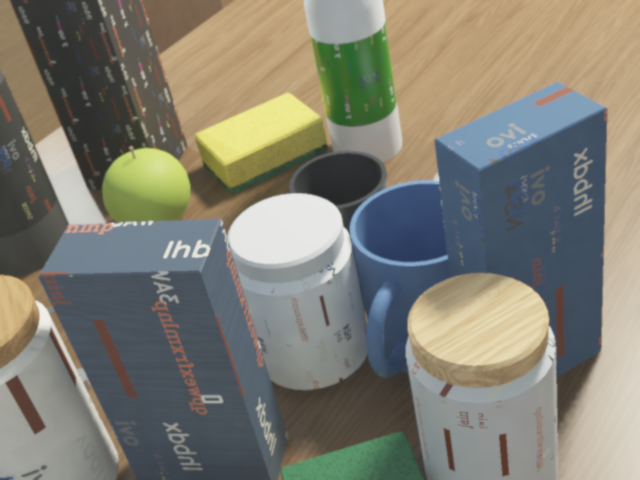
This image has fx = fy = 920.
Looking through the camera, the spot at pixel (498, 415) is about four hundred twenty-five millimetres away.
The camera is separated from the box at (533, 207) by four hundred sixty-eight millimetres.
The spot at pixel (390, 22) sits nine hundred sixty-seven millimetres from the camera.
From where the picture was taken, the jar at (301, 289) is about five hundred twenty-five millimetres away.
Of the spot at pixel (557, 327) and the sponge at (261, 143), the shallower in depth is the spot at pixel (557, 327).
